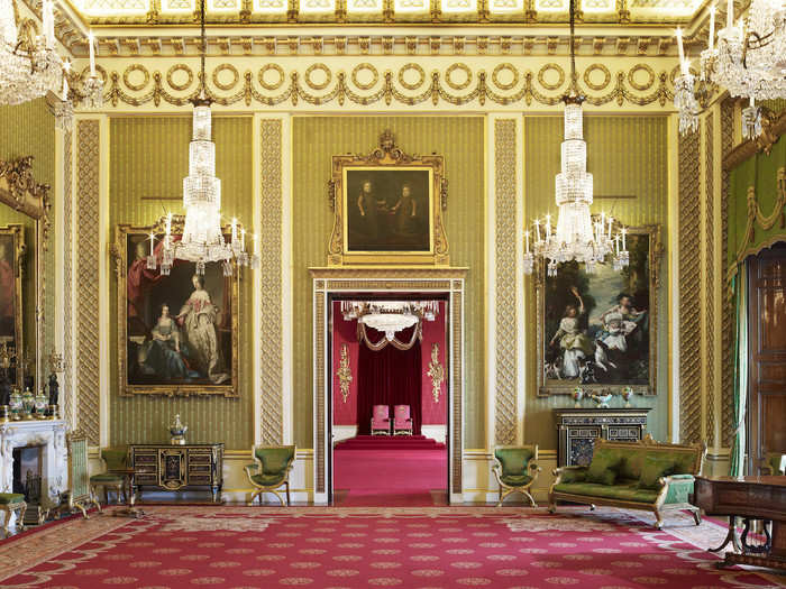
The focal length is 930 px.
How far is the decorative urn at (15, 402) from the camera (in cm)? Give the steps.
Edge pixels: (15, 389), (16, 420)
Actual size ≈ 33.7 cm
Size in pixels = sqrt((16 - 15)^2 + (420 - 389)^2) = 31 px
Distance from the camera = focal length * actual size / size in pixels = 930 * 33.7 / 31 = 1011.0 cm
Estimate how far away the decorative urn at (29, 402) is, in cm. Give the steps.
Edge pixels: (28, 390), (28, 419)
Actual size ≈ 32.3 cm
Size in pixels = 419 - 390 = 29 px
Distance from the camera = focal length * actual size / size in pixels = 930 * 32.3 / 29 = 1035.8 cm
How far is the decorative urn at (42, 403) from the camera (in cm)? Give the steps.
Edge pixels: (42, 392), (40, 418)
Actual size ≈ 29.7 cm
Size in pixels = sqrt((42 - 40)^2 + (418 - 392)^2) = 26 px
Distance from the camera = focal length * actual size / size in pixels = 930 * 29.7 / 26 = 1062.3 cm
